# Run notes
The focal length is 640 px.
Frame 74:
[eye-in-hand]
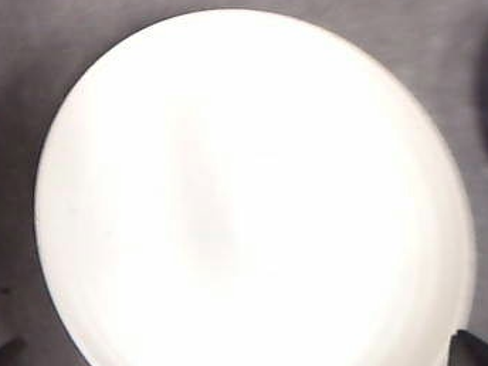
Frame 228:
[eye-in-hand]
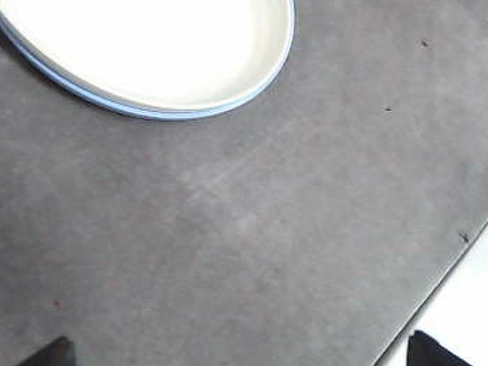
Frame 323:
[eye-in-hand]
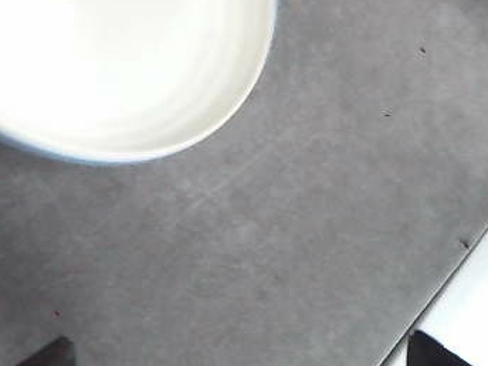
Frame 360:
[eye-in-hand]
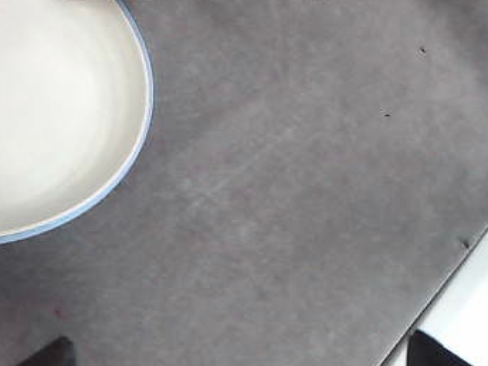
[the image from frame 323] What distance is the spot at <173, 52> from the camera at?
~37.0 centimeters.
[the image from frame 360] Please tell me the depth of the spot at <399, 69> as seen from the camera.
~49.6 centimeters.
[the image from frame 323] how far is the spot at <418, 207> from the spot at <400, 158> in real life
~3.8 centimeters.
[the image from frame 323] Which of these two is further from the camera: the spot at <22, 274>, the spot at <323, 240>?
The spot at <323, 240>.
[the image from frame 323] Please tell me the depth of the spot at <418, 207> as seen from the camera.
~44.7 centimeters.
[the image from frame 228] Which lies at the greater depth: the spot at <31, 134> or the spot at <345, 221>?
The spot at <345, 221>.
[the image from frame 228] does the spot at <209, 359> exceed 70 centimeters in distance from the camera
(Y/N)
N.
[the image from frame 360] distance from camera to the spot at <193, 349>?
~34.3 centimeters.
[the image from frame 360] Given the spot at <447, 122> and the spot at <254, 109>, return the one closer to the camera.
The spot at <254, 109>.
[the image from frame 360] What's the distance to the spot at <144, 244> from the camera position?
~35.7 centimeters.
